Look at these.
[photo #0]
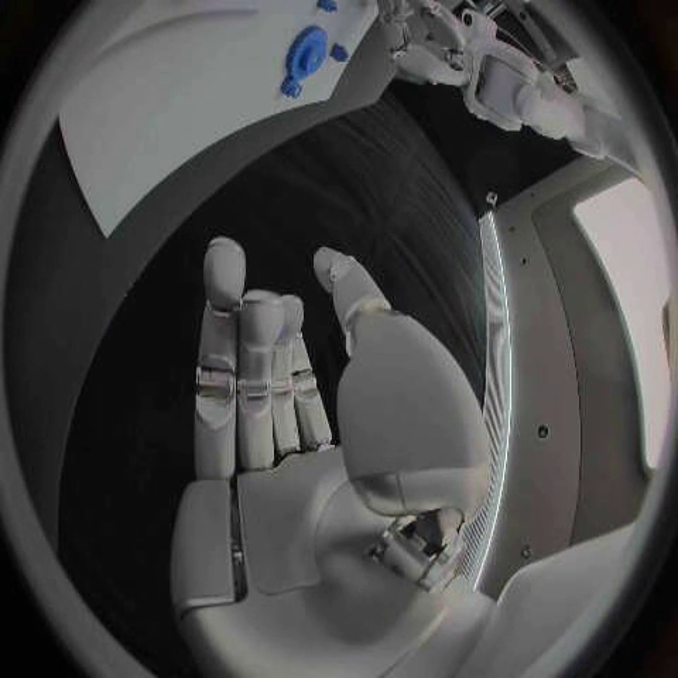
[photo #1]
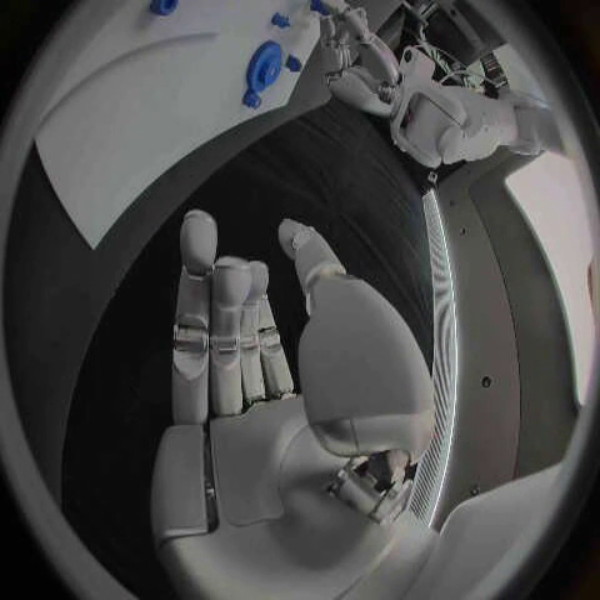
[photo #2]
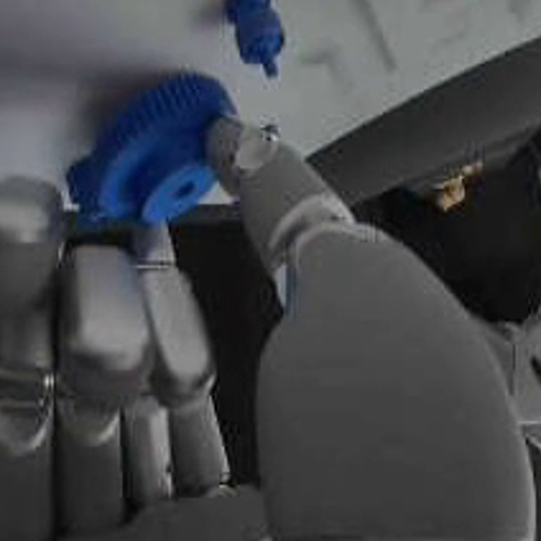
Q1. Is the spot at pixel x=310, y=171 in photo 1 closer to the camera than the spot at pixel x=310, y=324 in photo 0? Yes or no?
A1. No.

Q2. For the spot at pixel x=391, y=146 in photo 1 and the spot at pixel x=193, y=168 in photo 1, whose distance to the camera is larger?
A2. The spot at pixel x=391, y=146 in photo 1.

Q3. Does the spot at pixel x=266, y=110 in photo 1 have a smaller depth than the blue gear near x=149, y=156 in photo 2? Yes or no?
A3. No.

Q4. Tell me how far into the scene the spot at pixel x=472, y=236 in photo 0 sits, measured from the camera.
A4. 167.5 cm.

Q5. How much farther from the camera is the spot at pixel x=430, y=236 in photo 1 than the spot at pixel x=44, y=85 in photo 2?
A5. 166.1 cm.

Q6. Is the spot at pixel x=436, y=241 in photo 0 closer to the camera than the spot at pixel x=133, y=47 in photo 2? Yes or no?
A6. No.

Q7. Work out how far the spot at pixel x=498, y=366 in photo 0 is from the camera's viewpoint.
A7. 118.1 cm.

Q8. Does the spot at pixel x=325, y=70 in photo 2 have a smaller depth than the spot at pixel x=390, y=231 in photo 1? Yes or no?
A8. Yes.

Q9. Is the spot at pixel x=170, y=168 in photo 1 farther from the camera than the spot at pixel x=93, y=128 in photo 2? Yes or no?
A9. Yes.

